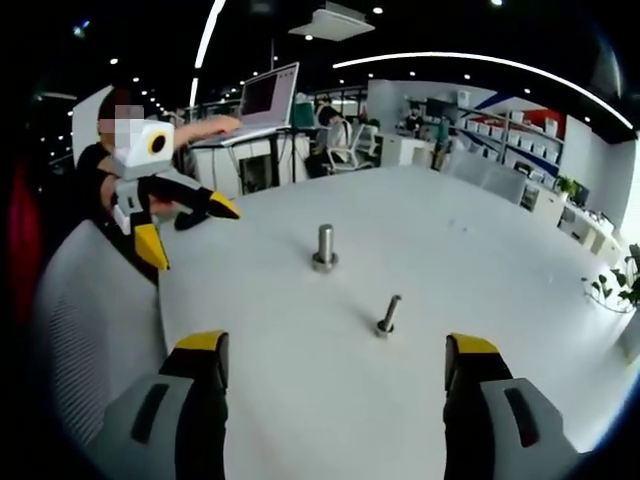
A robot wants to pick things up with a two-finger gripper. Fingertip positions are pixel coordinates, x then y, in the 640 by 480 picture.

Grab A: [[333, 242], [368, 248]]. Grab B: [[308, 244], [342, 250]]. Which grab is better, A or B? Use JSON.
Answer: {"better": "B", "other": "finger_hits_object"}

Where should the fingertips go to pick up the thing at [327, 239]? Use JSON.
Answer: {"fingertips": [[314, 245], [336, 249]]}

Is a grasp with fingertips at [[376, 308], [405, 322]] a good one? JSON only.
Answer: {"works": true}

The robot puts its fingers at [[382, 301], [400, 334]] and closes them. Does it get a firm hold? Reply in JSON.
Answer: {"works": true}

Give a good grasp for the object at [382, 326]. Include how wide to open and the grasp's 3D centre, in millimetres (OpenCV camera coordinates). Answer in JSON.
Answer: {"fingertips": [[378, 313], [401, 321]], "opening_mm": 26, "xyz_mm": [64, 76, 203]}

